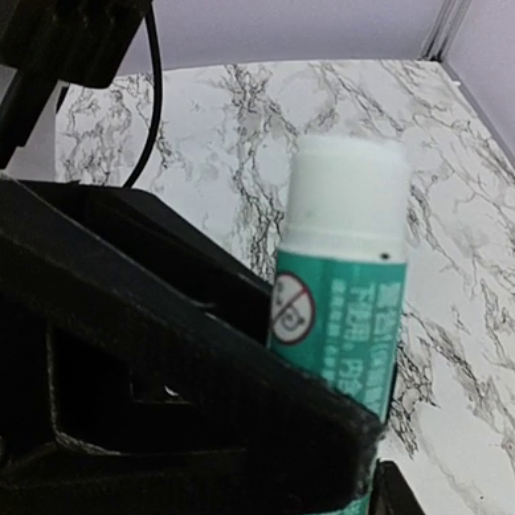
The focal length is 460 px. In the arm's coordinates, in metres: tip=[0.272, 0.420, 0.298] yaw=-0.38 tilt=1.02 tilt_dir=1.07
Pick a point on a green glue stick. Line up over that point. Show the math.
Green glue stick: at (338, 295)
Where the gripper would land: (303, 490)
Error right in the picture ≈ -0.005 m (measured in the arm's xy plane; from this camera angle, the point appears right of the landing spot)
Error up in the picture ≈ 0.022 m
Picture right, in the arm's axes = (cos(yaw), sin(yaw)) = (cos(-0.38), sin(-0.38)) = (0.929, -0.371)
Picture up, in the arm's axes = (-sin(yaw), cos(yaw)) = (0.371, 0.929)
Move = error right · picture right + error up · picture up = -0.005 · (0.929, -0.371) + 0.022 · (0.371, 0.929) = (0.004, 0.022) m
Target = tip + move = (0.272, 0.420) + (0.004, 0.022) = (0.276, 0.442) m
Length of the move = √(0.004² + 0.022²) = 0.022 m
Lined up to begin with (within 0.02 m)? 0.022 ≥ 0.02, so no
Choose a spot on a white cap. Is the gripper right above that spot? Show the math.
White cap: at (350, 183)
Where the gripper would land: (303, 490)
Error right in the picture ≈ -0.006 m (measured in the arm's xy plane; from this camera angle, the point appears right of the landing spot)
Error up in the picture ≈ 0.033 m
Picture right, in the arm's axes = (cos(yaw), sin(yaw)) = (cos(-0.38), sin(-0.38)) = (0.929, -0.371)
Picture up, in the arm's axes = (-sin(yaw), cos(yaw)) = (0.371, 0.929)
Move = error right · picture right + error up · picture up = -0.006 · (0.929, -0.371) + 0.033 · (0.371, 0.929) = (0.007, 0.033) m
Target = tip + move = (0.272, 0.420) + (0.007, 0.033) = (0.279, 0.453) m
Length of the move = √(0.007² + 0.033²) = 0.034 m
Lined up (within 0.02 m)? 0.034 ≥ 0.02, so no
